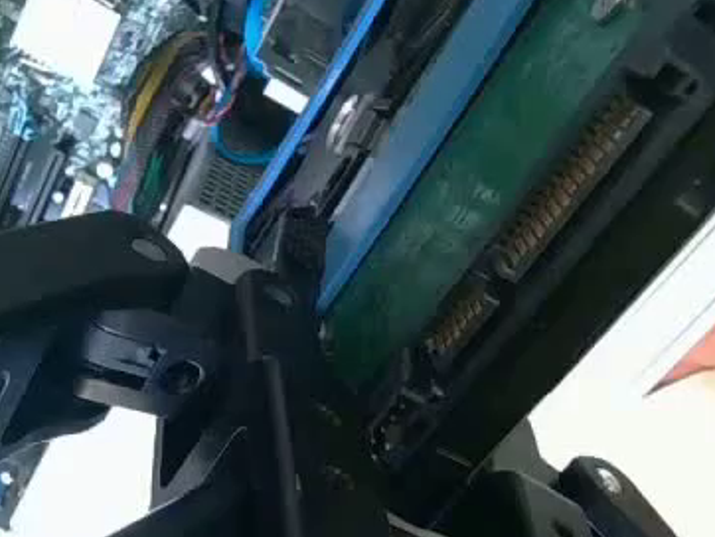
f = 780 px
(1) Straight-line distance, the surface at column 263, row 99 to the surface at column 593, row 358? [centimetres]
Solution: 30.8
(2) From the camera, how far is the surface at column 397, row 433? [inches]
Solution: 4.1
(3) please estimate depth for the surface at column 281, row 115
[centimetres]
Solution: 38.3
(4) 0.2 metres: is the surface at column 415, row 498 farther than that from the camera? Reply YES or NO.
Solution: NO
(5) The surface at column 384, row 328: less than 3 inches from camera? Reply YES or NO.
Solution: NO
